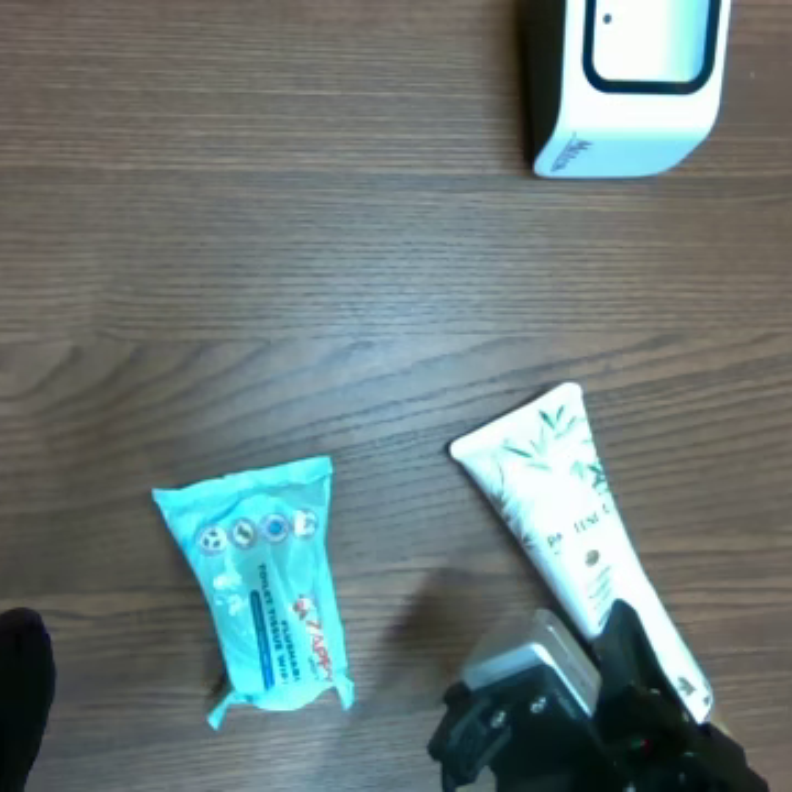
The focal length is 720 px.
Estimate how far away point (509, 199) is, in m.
0.407
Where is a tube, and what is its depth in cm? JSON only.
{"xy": [531, 460], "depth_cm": 38.3}
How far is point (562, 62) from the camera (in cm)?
34.8
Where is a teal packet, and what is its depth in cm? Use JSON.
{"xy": [247, 518], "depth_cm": 35.0}
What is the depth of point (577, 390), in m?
0.405
